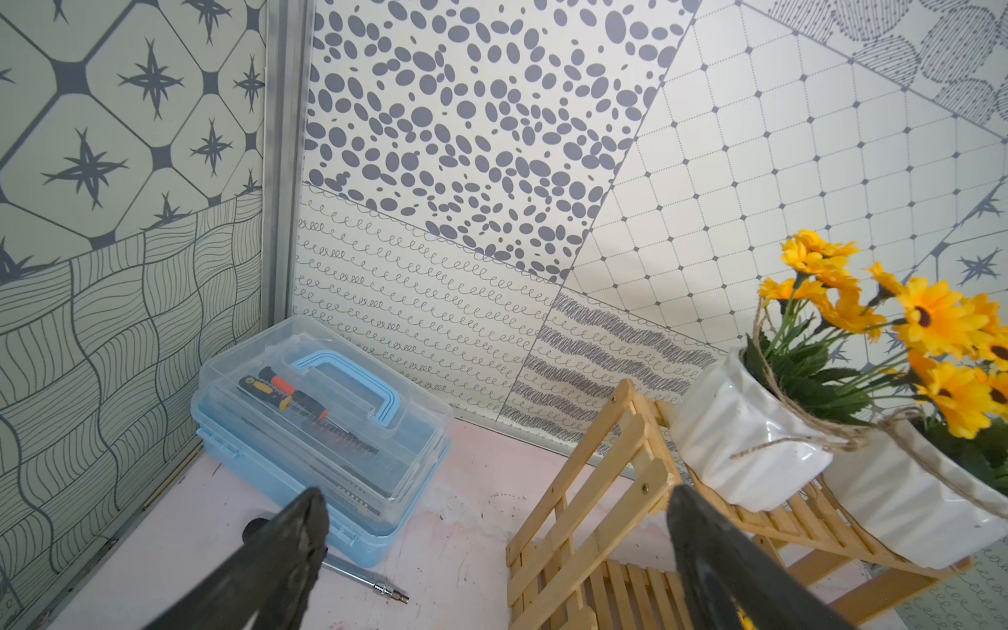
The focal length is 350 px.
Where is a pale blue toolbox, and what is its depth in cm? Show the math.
Location: (306, 414)
Edges: (212, 359), (419, 495)
Size in pixels = √((419 - 212)² + (495 - 359)²) = 248 px
True size ≈ 26.1 cm
Distance from the camera = focal length · true size / size in pixels = 350 · 26.1 / 248 = 36.8 cm
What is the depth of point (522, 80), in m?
0.400
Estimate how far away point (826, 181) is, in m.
0.422
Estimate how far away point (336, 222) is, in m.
0.493
